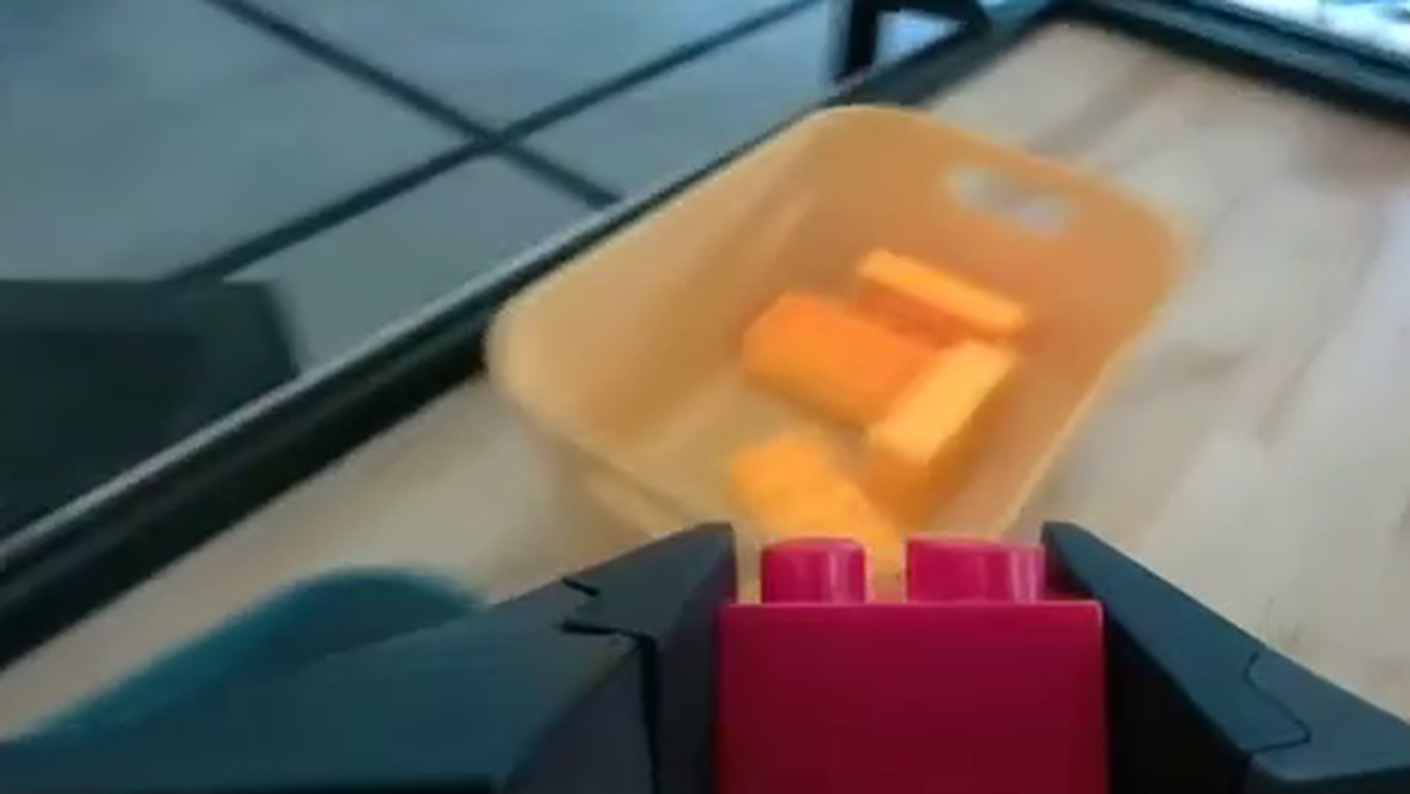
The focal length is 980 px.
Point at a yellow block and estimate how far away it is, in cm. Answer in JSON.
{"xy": [916, 294], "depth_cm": 36.8}
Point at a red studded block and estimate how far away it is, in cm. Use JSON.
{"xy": [910, 710], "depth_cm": 7.9}
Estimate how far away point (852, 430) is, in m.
0.348
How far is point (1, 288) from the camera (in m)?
0.808
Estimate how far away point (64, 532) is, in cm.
28.0
